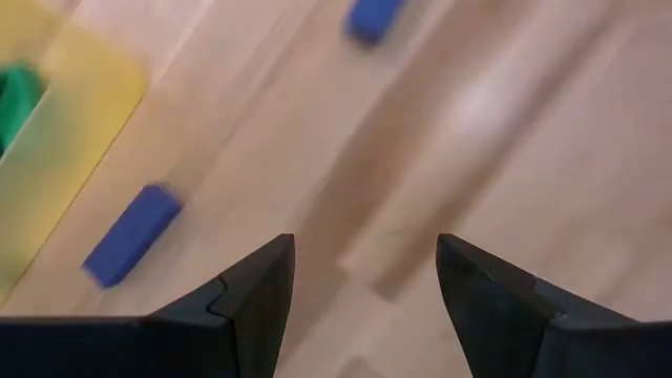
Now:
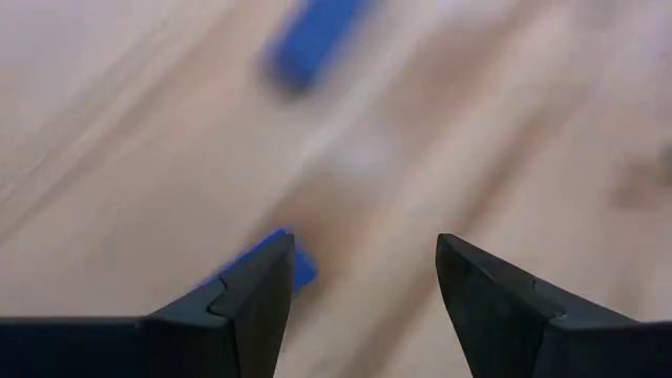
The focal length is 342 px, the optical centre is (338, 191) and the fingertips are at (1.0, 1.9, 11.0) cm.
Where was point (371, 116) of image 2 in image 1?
[420, 60]
